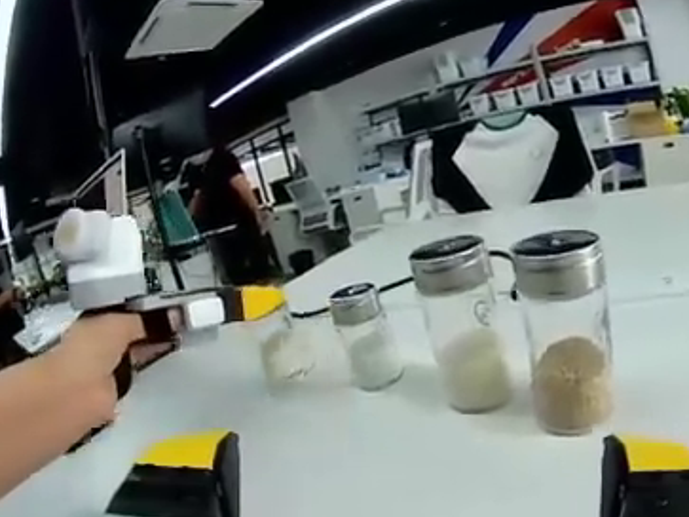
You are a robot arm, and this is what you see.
**How distant is the surface at x=135, y=344 from the surface at x=475, y=145?
(A) 107 centimeters (B) 200 centimeters**
(A) 107 centimeters

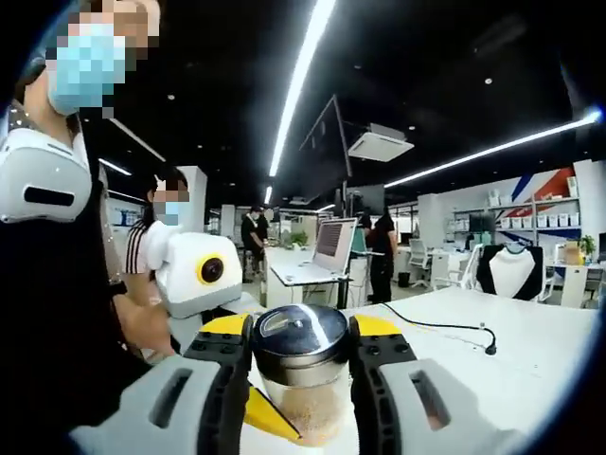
**How distant is the laptop at pixel x=328, y=251 from the cap at pixel x=300, y=336?
(A) 129 centimeters (B) 88 centimeters (C) 189 centimeters (D) 278 centimeters**
(B) 88 centimeters

